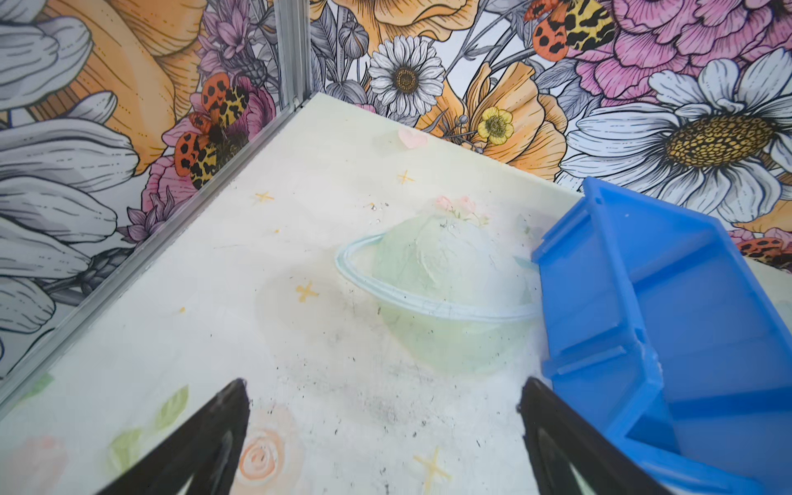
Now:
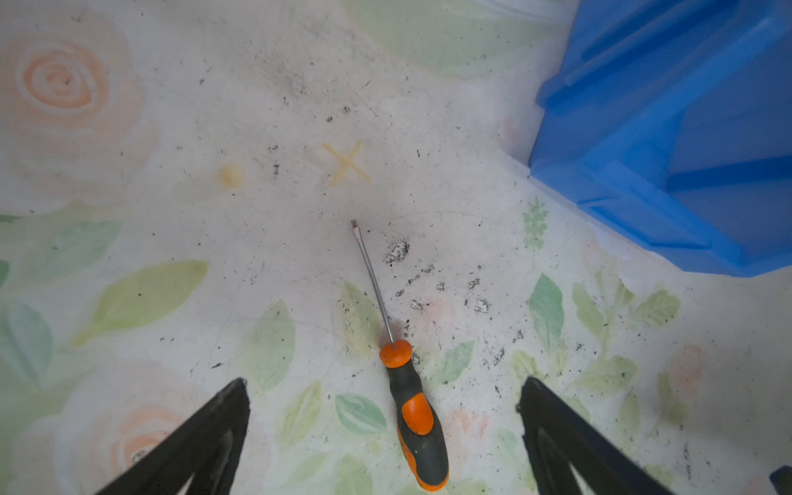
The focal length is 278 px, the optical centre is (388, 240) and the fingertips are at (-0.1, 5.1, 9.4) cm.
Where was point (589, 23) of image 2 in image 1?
[556, 322]
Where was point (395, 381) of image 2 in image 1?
out of view
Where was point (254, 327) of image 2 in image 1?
out of view
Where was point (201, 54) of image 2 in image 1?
[334, 411]
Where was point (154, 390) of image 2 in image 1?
out of view
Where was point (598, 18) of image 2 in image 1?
[560, 322]
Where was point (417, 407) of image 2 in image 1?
out of view
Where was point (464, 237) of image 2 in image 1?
out of view
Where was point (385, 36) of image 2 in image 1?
[436, 361]
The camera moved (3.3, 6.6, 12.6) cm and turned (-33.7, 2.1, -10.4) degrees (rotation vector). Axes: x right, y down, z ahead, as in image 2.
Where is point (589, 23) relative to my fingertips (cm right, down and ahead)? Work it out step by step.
Match in image 1: (556, 322)
Lens distortion: small, but non-square pixels can throw off triangulation
Depth by eye ≈ 18.5 cm
Right of the camera ≈ 13.4 cm
Down from the camera ≈ -13.5 cm
From the fingertips = (right, down, depth) − fingertips = (13.4, -13.5, 18.5) − (-0.1, 5.1, 9.4) = (13.5, -18.6, 9.1) cm
If I closed now, would that point be between the fingertips? no
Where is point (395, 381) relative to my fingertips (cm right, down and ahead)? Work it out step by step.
Match in image 1: out of view, so can't triangulate
Depth by eye ≈ 16.7 cm
Right of the camera ≈ 0.4 cm
Down from the camera ≈ 7.9 cm
From the fingertips = (right, down, depth) − fingertips = (0.4, 7.9, 16.7) − (-0.1, 5.1, 9.4) = (0.5, 2.8, 7.3) cm
If I closed now, would that point be between the fingertips? no
